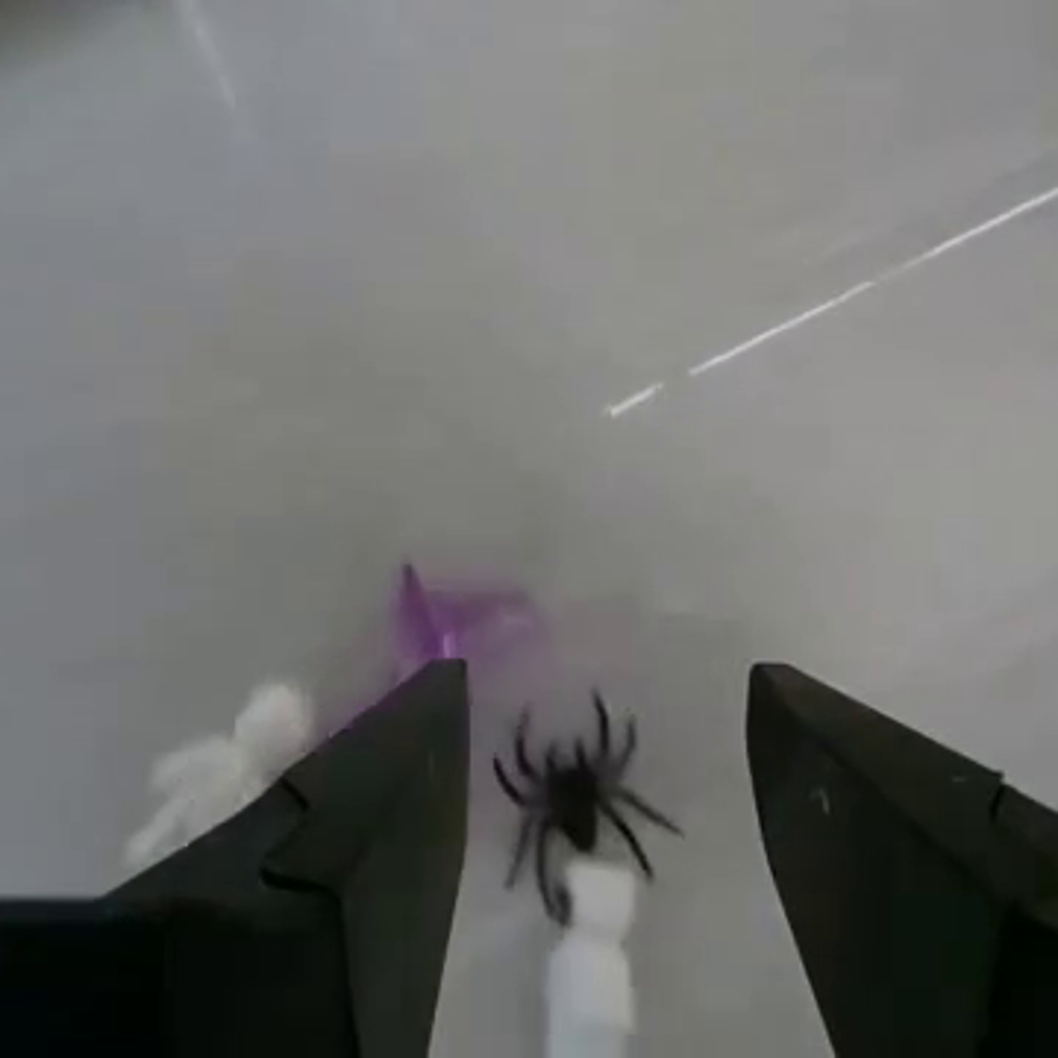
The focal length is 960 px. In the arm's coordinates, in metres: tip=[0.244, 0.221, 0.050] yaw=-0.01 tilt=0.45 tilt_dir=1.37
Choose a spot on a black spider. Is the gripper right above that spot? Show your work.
Black spider: pixel (577, 794)
Where the gripper would land: (556, 678)
Error right in the image ≈ 0.004 m
Error up in the image ≈ -0.020 m
Image right, in the arm's axes = (cos(yaw), sin(yaw)) = (cos(-0.01), sin(-0.01)) = (1.000, -0.010)
Image up, in the arm's axes = (-sin(yaw), cos(yaw)) = (0.010, 1.000)
Move = error right × image right + error up × image up = 0.004 × (1.000, -0.010) + (-0.020) × (0.010, 1.000) = (0.004, -0.020) m
Goal = tip + move = (0.244, 0.221) + (0.004, -0.020) = (0.248, 0.201) m
Distance to move = √(0.004² + (-0.020)²) = 0.02040 m
Lined up (within 0.02 m)? 0.02040 ≥ 0.02, so no
